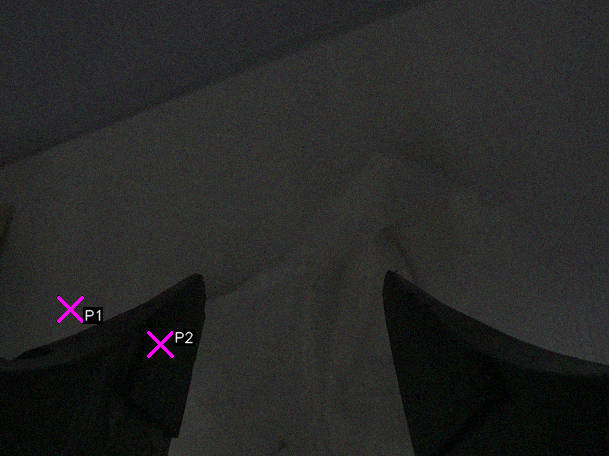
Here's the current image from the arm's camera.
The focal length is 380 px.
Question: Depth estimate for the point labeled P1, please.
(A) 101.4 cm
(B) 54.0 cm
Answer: (B)

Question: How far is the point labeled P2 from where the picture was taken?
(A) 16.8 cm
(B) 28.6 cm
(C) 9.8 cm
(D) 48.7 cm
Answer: (C)

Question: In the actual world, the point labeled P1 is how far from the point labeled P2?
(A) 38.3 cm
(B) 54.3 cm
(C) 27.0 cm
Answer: (B)

